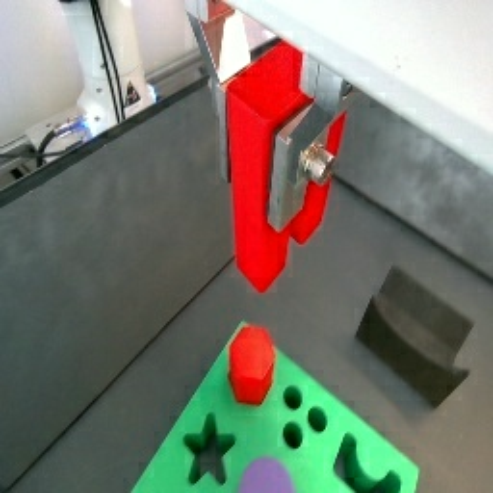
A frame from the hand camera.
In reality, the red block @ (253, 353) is 4 centimeters wide.
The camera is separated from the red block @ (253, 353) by 32 centimeters.
